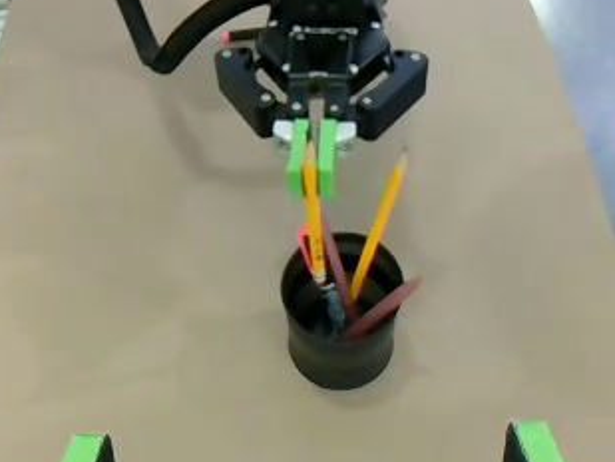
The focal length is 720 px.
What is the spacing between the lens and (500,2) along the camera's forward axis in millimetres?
757

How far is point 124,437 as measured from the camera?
528 mm

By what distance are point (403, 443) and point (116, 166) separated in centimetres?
36.1

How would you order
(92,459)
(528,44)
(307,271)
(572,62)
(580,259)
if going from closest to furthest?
(92,459)
(307,271)
(580,259)
(528,44)
(572,62)

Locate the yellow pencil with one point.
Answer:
[377,235]

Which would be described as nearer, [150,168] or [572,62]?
[150,168]

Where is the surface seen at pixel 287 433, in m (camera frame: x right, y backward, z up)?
(-0.015, -0.526, -0.151)

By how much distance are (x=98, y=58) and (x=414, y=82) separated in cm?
44.0

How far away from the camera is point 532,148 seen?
2.142 feet

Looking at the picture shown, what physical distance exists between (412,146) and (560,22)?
163.9cm

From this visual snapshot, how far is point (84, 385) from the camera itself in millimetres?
550

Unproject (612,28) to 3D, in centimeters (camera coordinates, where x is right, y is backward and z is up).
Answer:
(93.7, -203.9, 62.5)

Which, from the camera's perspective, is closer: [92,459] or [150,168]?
[92,459]

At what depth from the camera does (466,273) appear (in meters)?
0.59

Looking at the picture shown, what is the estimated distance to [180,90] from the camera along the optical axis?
70.5 centimetres

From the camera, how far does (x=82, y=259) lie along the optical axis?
2.002ft

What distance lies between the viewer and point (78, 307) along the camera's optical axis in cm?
58.7

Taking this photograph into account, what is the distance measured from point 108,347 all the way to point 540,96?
468 millimetres
